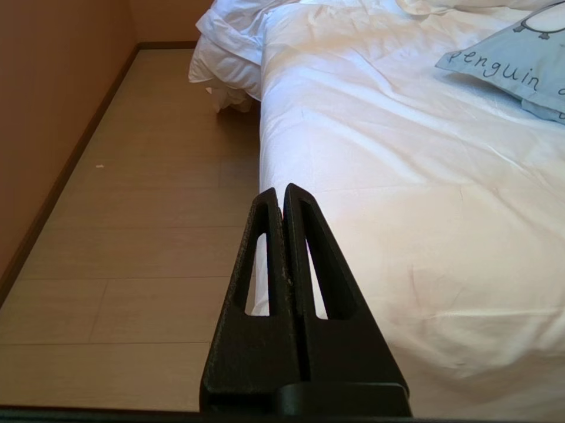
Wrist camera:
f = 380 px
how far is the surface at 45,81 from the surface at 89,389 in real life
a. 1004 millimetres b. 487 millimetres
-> a
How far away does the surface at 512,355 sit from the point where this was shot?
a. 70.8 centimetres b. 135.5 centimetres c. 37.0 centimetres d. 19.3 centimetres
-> c
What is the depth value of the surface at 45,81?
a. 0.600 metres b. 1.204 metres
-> b
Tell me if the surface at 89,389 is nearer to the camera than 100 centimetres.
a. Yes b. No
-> a
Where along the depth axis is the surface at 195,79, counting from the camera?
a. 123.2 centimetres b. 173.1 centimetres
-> a
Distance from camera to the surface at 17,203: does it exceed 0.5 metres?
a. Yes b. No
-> a
